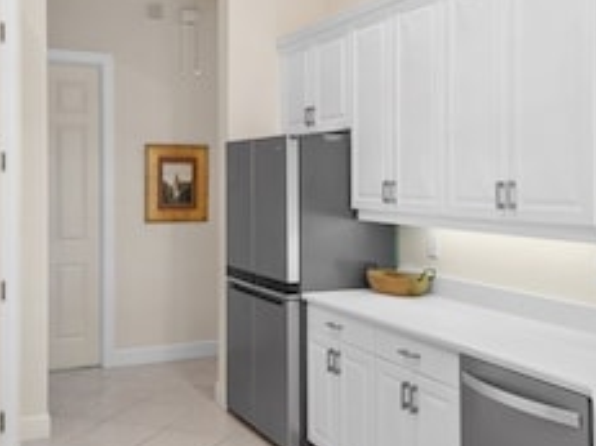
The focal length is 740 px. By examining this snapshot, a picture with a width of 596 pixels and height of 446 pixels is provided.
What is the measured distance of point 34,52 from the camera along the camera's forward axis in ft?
13.7

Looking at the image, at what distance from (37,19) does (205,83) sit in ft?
7.33

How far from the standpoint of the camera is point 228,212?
15.3 ft

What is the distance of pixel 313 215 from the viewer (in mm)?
3982

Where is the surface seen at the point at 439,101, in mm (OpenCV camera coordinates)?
(625, -546, 3350)

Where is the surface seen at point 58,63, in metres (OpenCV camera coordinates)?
(-1.91, -1.27, 5.72)

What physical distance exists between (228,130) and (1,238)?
1778 mm

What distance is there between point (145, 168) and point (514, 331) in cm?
383

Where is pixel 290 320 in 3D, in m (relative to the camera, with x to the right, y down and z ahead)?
(-0.05, 0.52, 4.00)

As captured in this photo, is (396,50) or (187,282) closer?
(396,50)

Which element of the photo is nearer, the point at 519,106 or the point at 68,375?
the point at 519,106

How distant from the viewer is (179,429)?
450 centimetres

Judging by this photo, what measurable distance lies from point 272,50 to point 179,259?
7.16 feet

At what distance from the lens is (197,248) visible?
633 cm

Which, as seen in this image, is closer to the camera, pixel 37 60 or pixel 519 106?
pixel 519 106

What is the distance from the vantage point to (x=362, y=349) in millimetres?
3496

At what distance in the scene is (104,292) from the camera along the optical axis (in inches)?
235

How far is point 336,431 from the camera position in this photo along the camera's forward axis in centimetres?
371

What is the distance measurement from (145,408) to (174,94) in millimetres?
2648

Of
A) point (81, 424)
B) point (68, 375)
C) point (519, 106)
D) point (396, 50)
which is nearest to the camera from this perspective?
point (519, 106)

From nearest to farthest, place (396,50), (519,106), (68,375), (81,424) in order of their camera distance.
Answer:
(519,106), (396,50), (81,424), (68,375)

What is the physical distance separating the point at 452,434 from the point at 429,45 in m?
1.70

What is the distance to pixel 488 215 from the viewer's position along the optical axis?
312 centimetres
